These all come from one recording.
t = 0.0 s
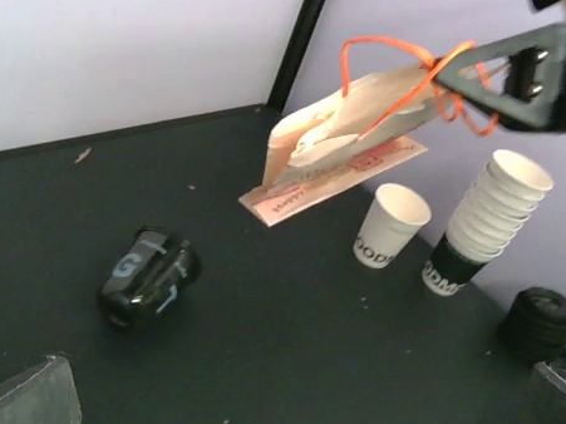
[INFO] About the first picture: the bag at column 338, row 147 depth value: 36.7cm
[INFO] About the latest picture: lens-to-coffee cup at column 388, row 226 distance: 70.2cm
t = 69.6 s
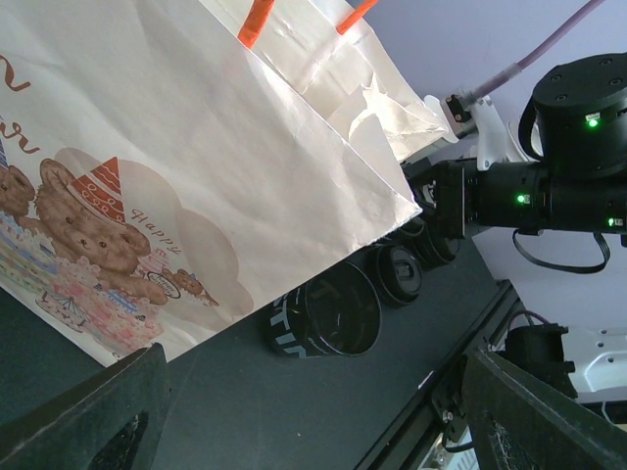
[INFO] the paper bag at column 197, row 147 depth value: 13.1cm
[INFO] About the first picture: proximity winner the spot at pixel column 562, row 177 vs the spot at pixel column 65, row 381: the spot at pixel column 65, row 381
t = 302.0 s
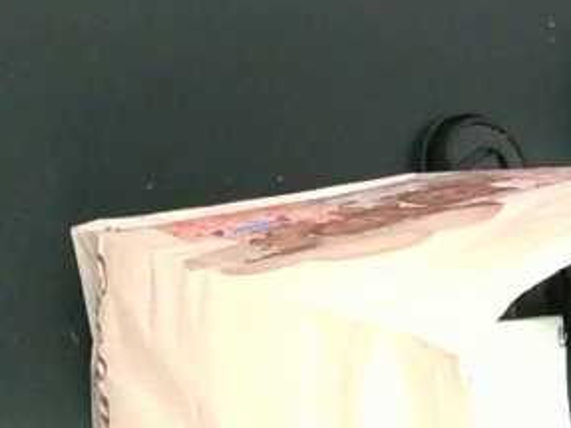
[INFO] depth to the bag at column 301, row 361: 19.2cm
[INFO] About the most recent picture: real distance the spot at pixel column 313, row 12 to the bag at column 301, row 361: 35.2cm
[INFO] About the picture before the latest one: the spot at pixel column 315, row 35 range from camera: 17.5cm
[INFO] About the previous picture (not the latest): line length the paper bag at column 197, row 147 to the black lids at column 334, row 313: 28.7cm
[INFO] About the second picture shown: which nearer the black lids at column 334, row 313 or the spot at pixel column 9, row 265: the spot at pixel column 9, row 265
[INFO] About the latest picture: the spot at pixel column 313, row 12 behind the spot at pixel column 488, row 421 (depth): 30.2cm
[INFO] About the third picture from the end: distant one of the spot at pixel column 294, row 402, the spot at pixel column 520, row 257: the spot at pixel column 520, row 257
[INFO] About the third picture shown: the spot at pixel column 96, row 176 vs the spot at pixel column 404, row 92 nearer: the spot at pixel column 96, row 176
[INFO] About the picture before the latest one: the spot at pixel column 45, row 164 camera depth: 16.1cm
